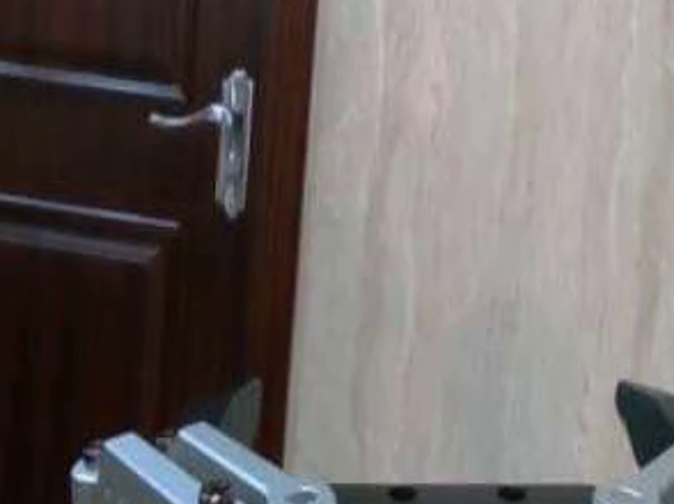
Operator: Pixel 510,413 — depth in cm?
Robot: From the lens, pixel 510,413 is about 90.5cm away.
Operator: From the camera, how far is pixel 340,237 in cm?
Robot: The depth of pixel 340,237 is 91.8cm.
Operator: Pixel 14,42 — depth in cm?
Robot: The range from the camera to pixel 14,42 is 106.1cm.
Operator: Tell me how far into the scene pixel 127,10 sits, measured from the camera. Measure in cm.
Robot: The camera sees pixel 127,10 at a depth of 103.4cm.
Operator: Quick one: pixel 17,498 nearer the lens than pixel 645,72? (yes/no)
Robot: No
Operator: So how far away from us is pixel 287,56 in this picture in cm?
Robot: Pixel 287,56 sits 88.8cm from the camera.
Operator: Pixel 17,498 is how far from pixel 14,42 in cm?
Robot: distance from pixel 14,42 to pixel 17,498 is roughly 48.7cm
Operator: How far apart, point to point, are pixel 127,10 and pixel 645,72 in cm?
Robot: Between pixel 127,10 and pixel 645,72, the distance is 68.9cm.
